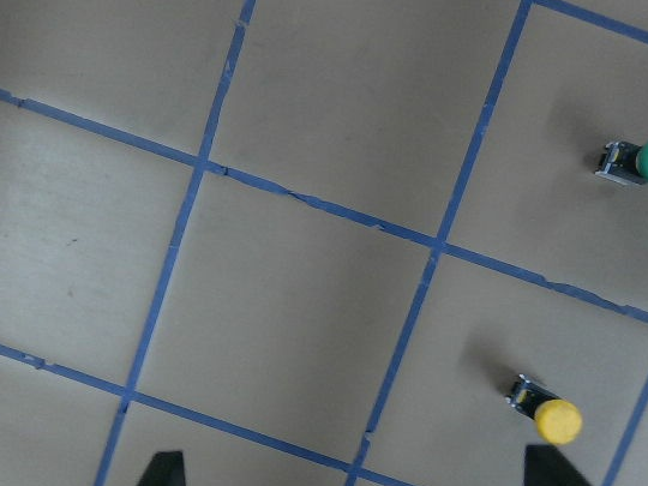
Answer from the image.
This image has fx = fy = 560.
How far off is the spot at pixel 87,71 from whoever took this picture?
0.521m.

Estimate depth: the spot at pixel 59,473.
Estimated at 0.556m.

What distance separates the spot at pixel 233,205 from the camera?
It's roughly 0.531m from the lens.

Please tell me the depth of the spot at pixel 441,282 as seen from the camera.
Roughly 0.537m.

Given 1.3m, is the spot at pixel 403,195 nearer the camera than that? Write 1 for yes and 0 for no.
1

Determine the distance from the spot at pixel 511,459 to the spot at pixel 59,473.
Approximately 0.457m.

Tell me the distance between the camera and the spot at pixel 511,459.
Estimated at 0.552m.

